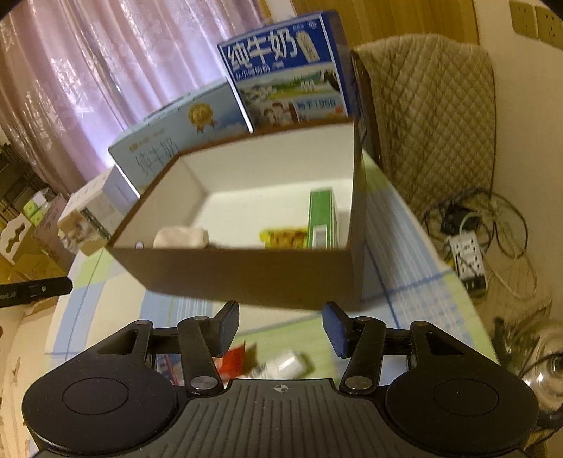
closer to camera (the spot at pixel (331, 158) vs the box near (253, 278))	the box near (253, 278)
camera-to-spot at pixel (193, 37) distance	96.6 cm
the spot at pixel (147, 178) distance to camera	49.0 cm
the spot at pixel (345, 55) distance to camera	37.0 cm
